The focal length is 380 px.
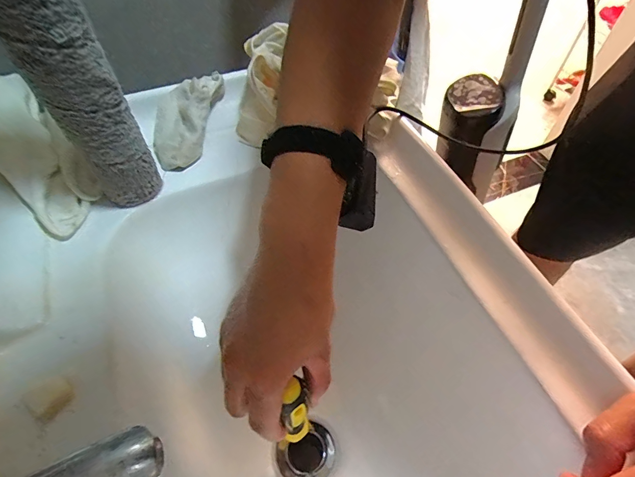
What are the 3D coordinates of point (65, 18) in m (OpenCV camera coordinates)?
(-0.168, -0.146, 0.250)

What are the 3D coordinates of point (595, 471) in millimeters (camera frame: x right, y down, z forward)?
(171, 143, 232)

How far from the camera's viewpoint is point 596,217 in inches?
22.67

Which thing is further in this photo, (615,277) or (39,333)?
(615,277)

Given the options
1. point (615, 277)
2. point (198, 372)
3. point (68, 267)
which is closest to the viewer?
point (68, 267)

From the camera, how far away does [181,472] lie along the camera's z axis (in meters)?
0.323

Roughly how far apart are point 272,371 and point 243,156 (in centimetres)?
25.9

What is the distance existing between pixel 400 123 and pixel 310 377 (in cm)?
29.9

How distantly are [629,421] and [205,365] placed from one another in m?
0.345

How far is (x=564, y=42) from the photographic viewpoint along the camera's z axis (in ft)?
5.106

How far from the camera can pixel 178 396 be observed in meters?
0.358

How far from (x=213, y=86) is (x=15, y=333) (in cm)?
31.2

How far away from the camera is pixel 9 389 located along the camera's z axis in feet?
0.935

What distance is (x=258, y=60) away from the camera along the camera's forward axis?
409 mm

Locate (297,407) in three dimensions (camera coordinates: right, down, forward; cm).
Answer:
(-1.5, 12.5, 27.9)

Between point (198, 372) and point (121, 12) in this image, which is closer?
point (198, 372)

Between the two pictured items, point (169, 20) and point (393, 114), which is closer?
point (393, 114)

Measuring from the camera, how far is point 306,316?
26.9 centimetres

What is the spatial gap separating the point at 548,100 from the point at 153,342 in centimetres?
190.4

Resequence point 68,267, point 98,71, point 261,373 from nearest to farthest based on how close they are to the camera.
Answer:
point 261,373, point 98,71, point 68,267

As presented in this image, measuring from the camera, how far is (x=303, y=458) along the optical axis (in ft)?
1.202

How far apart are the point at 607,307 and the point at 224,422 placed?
1.262 meters

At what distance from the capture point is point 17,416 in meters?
0.279
